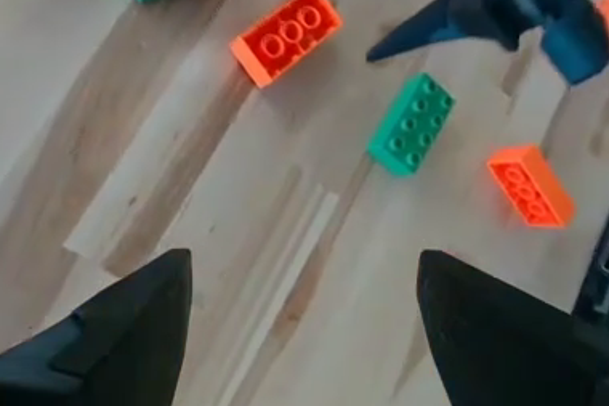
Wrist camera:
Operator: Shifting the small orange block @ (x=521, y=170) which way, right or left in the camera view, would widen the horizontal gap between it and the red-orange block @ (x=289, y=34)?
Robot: right
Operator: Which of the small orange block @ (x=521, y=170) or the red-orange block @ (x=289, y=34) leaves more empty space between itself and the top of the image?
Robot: the small orange block
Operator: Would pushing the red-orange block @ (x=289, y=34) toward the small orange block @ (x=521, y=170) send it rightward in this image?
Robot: yes
